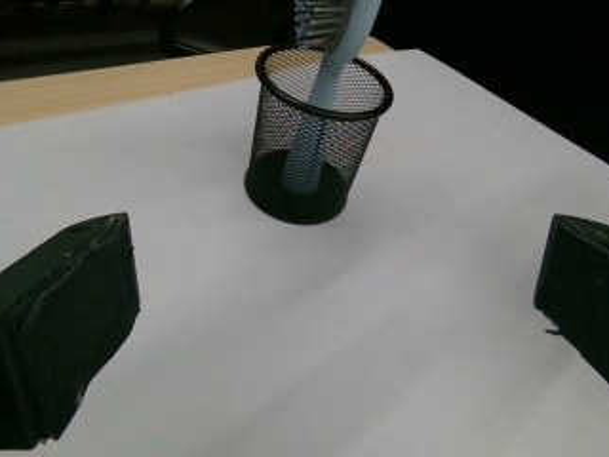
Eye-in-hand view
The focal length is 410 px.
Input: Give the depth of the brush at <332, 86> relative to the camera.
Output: 264 mm
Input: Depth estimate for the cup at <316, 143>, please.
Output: 254 mm
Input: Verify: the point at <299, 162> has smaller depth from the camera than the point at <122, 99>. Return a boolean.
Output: true
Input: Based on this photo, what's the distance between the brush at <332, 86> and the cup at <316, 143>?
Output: 41 mm
